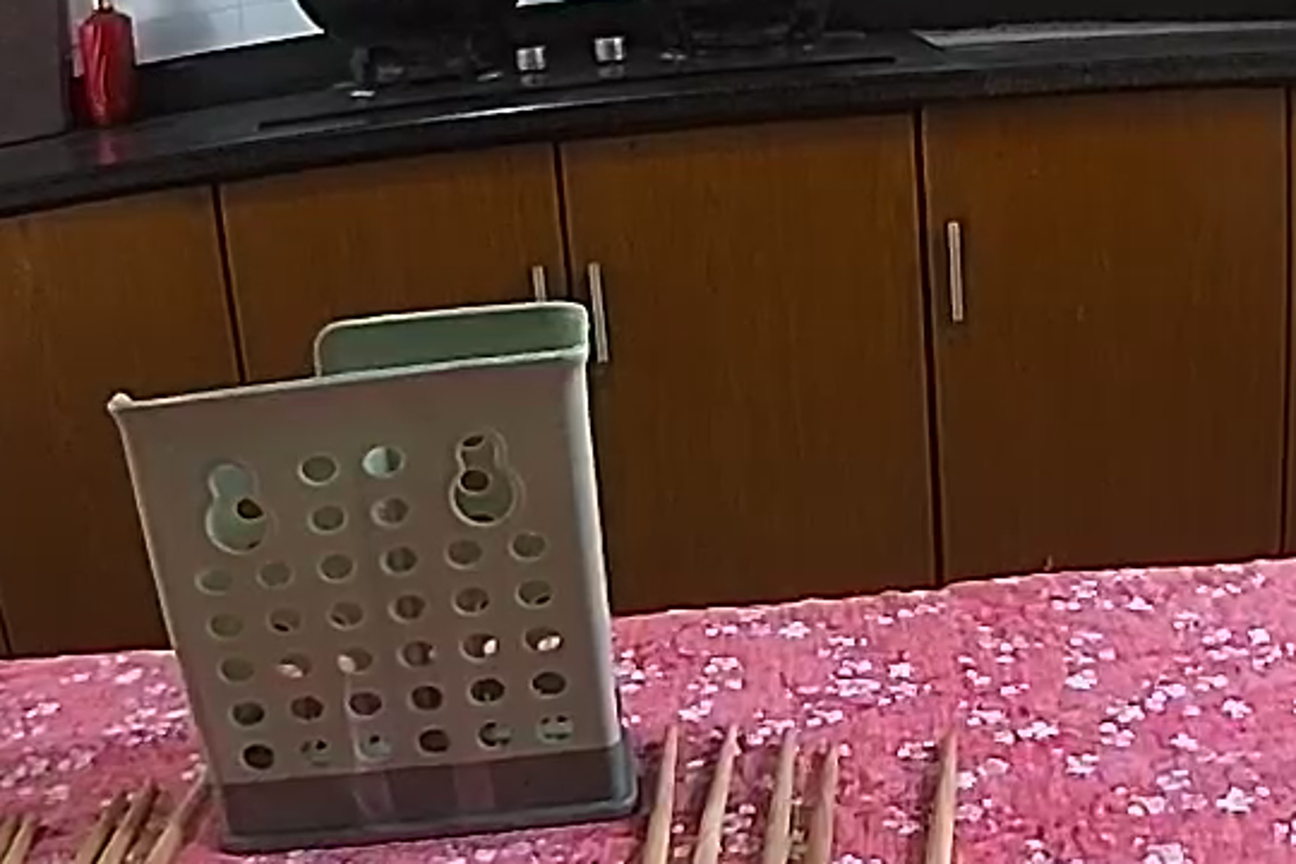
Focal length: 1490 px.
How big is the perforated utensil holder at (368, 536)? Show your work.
Actual span ~ 15.6 cm
Edge pixels: (344, 323), (402, 835)
Apparent span = sqrt((402 - 344)**2 + (835 - 323)**2) = 515 px
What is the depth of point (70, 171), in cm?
146.4
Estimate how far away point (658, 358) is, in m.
1.589
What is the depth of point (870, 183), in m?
1.545
